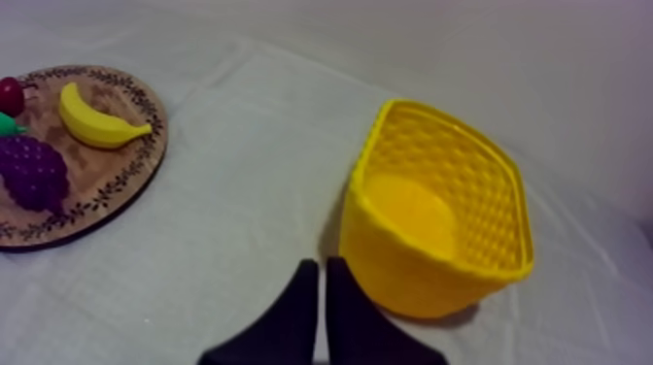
Operator: nearer the camera? the basket or the spot at pixel 395,265
Robot: Looks like the spot at pixel 395,265.
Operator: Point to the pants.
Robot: The camera can't see the pants from here.
Operator: Is it the spot at pixel 476,148 or the grapes that's farther from the camera?
Robot: The spot at pixel 476,148 is farther.
Operator: Report the depth value at the spot at pixel 463,29.
Robot: Roughly 0.560 m.
